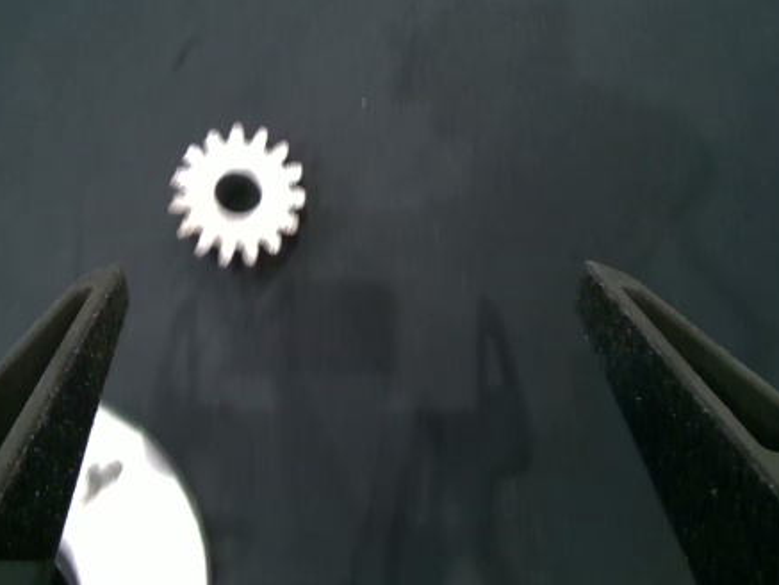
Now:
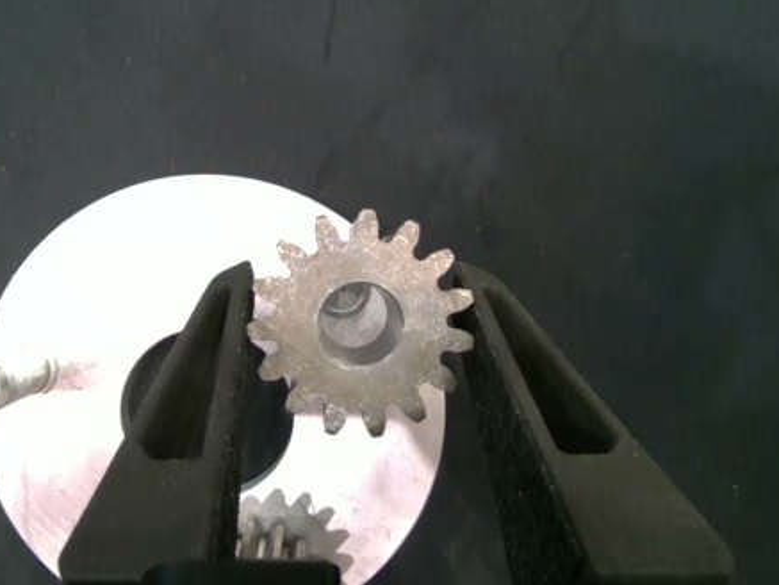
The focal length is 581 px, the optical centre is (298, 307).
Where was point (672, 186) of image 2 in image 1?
[365, 347]
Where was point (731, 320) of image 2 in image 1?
[434, 448]
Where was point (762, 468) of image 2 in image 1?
[483, 568]
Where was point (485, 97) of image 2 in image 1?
[205, 296]
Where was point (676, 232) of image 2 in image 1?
[375, 383]
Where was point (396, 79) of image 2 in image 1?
[134, 291]
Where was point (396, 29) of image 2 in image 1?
[128, 253]
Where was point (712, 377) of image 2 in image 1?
[427, 497]
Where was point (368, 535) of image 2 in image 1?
out of view
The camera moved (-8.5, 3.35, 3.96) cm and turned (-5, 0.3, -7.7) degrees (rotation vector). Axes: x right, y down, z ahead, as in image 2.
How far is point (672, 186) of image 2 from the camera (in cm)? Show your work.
Same point in image 1: (365, 347)
Lens distortion: small
Corrected for the turn = (365, 347) rotated by (5, -0.3, 7.7) degrees = (359, 305)
Shift in x = 359 - 672 = -313 px
Pixels from centre = 359 - 298 = 61 px
Depth = (focal length * move right - pixels from centre * move ahead) / shift = (581 * (-8.5) - 61 * 3.96) / (-313) = (-4938.5 - 241.56) / (-313) = -5180.06 / (-313) = 16.5 cm
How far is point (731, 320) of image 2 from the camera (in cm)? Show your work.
Same point in image 1: (434, 448)
Lens distortion: small
Corrected for the turn = (434, 448) rotated by (5, -0.3, 7.7) degrees = (412, 412)
Shift in x = 412 - 731 = -319 px
Pixels from centre = 412 - 298 = 114 px
Depth = (focal length * move right - pixels from centre * move ahead) / shift = (581 * (-8.5) - 114 * 3.96) / (-319) = (-4938.5 - 451.44) / (-319) = -5389.94 / (-319) = 16.9 cm
